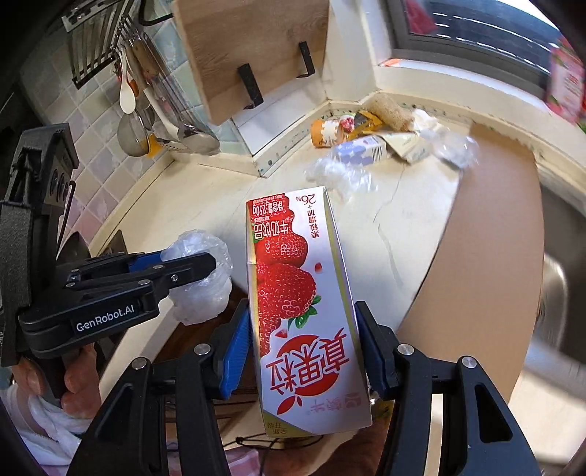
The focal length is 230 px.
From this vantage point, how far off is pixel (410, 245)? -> Approximately 12.1 inches.
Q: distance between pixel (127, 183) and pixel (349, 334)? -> Roughly 39.6 inches.
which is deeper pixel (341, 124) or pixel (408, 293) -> It's pixel (341, 124).
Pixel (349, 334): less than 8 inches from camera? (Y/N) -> Y.
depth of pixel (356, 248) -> 13.1 inches, roughly.
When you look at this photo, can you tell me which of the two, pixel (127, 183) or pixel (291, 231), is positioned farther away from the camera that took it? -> That would be pixel (127, 183).
